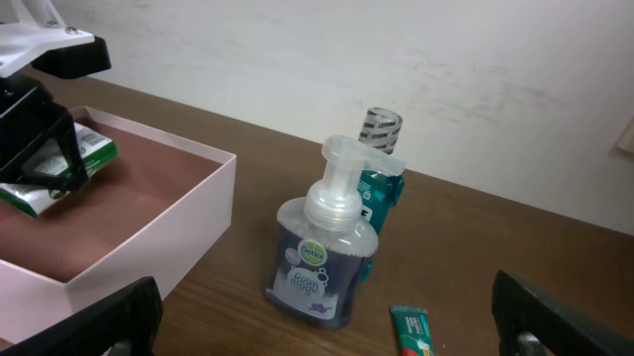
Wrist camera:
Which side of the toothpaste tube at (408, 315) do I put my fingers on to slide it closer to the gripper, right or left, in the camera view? Right
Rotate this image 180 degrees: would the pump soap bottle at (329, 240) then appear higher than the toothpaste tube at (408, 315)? No
